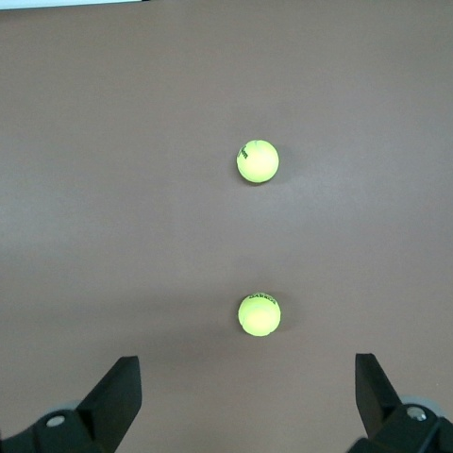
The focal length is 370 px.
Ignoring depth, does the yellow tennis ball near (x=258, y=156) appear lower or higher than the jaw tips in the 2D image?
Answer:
Higher.
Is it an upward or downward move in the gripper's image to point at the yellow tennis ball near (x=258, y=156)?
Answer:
Up.
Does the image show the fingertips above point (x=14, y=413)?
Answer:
Yes.
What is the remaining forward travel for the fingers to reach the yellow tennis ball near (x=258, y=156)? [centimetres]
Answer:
Approximately 41.7 centimetres.
